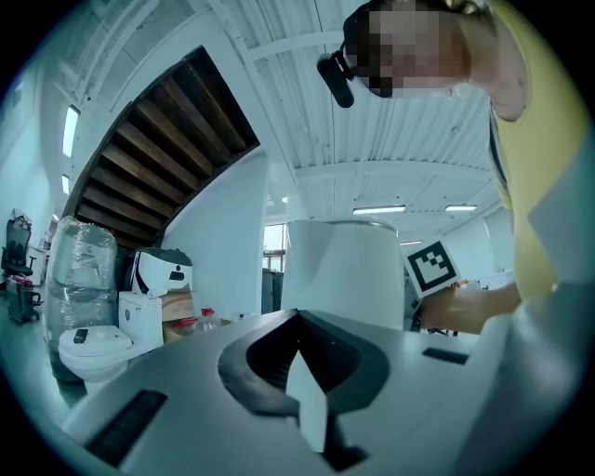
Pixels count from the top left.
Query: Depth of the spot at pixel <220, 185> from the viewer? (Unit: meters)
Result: That's 1.741 meters.
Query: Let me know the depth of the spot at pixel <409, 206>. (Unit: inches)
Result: Estimated at 125.3 inches.
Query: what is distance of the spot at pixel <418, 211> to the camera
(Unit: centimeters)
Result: 336.3 centimeters from the camera.
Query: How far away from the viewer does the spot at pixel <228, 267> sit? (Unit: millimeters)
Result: 1332 millimeters.
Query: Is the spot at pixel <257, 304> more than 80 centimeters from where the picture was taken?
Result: Yep
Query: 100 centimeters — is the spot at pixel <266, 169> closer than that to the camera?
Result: Nope
